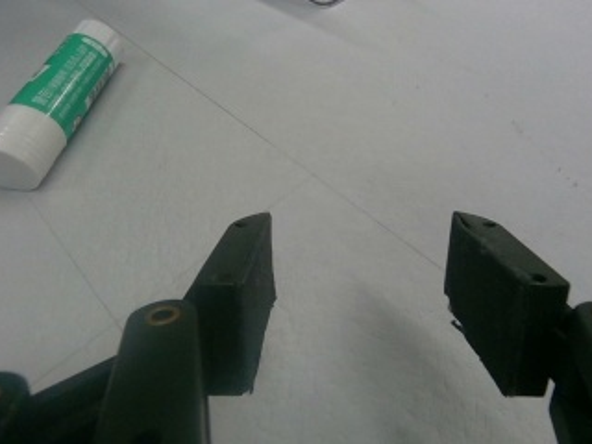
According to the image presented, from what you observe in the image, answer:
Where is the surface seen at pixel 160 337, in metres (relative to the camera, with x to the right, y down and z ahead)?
(-0.021, 0.018, 0.064)

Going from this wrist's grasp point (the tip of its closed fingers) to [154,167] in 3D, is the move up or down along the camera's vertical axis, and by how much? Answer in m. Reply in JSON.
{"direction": "up", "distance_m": 0.031}

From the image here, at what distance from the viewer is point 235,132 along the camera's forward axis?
0.192 m

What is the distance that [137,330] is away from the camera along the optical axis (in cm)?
6.6

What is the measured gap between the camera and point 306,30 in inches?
9.49

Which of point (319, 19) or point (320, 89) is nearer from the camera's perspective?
point (320, 89)

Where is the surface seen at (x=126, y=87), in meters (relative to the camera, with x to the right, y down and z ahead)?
(-0.089, -0.071, 0.219)

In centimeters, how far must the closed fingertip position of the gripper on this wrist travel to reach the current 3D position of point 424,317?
4.2

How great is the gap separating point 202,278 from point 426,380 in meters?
0.082

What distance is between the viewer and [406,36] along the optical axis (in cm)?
23.0

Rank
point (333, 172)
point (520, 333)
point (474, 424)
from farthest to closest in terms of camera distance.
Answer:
point (333, 172) > point (474, 424) > point (520, 333)

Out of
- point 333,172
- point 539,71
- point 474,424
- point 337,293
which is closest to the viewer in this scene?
point 474,424

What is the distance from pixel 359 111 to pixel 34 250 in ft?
0.492

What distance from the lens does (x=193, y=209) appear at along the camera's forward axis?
166 millimetres

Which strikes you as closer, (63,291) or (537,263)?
(537,263)

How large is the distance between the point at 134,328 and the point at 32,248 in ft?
0.399

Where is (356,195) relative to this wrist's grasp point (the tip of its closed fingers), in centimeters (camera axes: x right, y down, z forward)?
(0.8, -1.7, 5.3)

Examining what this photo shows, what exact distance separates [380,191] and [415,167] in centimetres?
2.1

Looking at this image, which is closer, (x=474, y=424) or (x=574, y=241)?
(x=474, y=424)

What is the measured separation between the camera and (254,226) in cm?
9.6

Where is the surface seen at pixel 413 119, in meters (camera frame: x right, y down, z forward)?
(0.056, -0.049, 0.188)

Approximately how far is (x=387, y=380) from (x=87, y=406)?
86mm

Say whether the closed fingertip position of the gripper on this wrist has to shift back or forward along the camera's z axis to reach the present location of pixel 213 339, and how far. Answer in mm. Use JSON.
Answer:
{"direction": "back", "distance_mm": 37}

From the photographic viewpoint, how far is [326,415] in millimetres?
117

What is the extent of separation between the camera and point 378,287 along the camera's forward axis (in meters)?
0.139

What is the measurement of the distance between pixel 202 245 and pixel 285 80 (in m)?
0.106

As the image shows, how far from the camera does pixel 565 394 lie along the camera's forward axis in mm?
63
